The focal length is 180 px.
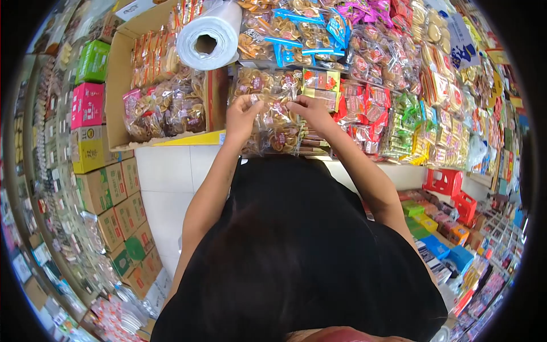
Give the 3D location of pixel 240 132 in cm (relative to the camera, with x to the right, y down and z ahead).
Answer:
(-5.2, -8.7, 34.2)

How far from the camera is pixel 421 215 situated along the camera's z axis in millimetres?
1007

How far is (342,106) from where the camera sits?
0.425 m

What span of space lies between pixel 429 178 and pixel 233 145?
2.210m

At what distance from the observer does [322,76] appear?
1.278 feet

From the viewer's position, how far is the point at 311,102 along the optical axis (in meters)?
0.352

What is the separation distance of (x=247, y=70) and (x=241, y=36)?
101 millimetres

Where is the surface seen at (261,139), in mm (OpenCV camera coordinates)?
(-14, -95, 466)

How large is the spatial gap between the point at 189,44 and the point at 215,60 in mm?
47

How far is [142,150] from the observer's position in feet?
4.371

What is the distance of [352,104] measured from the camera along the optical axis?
0.409 m

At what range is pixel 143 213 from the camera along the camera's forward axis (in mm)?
1446

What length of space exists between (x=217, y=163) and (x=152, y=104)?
0.313m

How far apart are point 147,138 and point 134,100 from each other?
6.33 inches

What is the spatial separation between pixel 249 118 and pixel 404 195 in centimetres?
180.0

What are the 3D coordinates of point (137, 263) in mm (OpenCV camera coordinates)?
(-1302, 885, 1234)

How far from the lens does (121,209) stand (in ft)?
3.645

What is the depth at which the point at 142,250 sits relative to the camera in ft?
4.390
